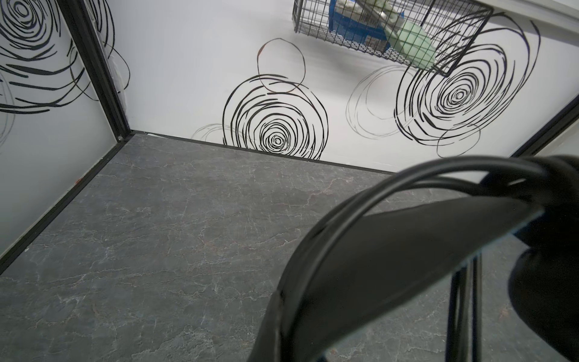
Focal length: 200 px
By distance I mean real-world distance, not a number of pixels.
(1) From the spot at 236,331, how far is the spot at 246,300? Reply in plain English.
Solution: The distance is about 40 mm.
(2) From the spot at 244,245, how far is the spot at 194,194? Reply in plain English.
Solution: The distance is about 162 mm.
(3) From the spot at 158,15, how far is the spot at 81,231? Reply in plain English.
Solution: The distance is about 431 mm.
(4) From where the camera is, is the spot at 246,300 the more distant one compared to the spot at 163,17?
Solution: No
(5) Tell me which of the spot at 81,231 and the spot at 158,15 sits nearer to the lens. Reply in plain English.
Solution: Looks like the spot at 81,231.
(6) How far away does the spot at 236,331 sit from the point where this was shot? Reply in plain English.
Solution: I'd say 293 mm.
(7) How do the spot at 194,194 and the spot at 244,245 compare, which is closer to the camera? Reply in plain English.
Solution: The spot at 244,245, it seems.
